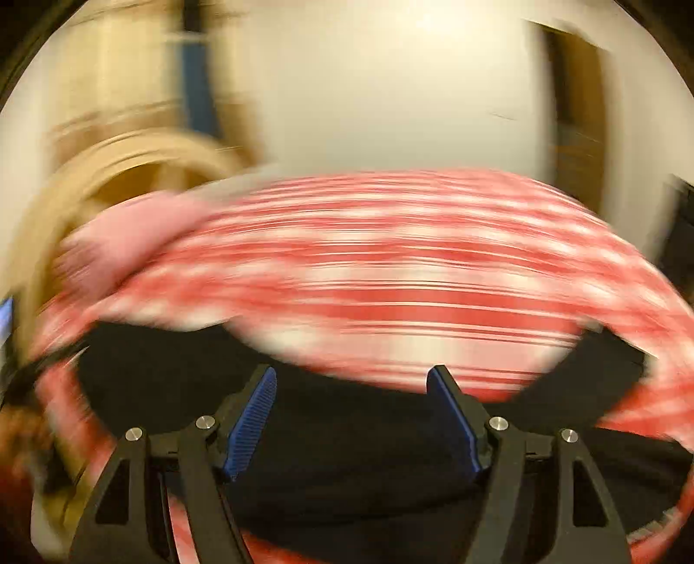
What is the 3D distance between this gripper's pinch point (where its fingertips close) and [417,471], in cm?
10.9

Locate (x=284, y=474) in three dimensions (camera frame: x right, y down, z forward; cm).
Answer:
(-5.2, 13.9, 17.2)

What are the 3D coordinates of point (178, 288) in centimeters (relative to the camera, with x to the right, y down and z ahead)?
(-35.0, -1.9, 46.2)

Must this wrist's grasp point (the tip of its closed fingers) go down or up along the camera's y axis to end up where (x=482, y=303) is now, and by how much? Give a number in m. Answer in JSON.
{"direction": "up", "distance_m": 0.030}

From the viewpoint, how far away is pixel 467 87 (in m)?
1.495

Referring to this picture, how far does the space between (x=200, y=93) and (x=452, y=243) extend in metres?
1.973

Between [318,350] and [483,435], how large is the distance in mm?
243

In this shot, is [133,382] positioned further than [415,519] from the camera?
Yes

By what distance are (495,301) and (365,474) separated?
26.8 centimetres

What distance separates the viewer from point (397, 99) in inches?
65.55

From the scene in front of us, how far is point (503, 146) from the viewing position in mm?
1705

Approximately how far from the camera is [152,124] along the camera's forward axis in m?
0.914

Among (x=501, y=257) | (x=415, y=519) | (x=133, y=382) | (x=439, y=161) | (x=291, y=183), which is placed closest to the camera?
(x=415, y=519)

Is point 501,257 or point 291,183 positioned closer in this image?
point 501,257

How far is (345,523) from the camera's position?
136 mm

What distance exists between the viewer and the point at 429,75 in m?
1.500

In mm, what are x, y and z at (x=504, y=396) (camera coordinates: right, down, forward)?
(143, 91, 205)

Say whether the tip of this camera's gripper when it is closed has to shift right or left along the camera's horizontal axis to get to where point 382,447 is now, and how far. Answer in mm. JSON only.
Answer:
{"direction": "right", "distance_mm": 24}

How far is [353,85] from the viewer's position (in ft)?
5.368

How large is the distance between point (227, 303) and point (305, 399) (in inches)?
9.75

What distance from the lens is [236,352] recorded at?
285 mm

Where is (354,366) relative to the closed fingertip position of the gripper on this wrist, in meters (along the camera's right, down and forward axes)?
(0.003, 0.034, 0.139)

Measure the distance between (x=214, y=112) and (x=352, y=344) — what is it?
199.1 centimetres

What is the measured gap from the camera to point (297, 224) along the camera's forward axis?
0.652m

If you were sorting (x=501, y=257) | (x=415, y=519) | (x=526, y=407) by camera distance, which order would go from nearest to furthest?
(x=415, y=519) → (x=526, y=407) → (x=501, y=257)

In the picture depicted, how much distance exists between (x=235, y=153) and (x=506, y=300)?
1.927 m

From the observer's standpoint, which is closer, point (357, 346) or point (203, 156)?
point (357, 346)
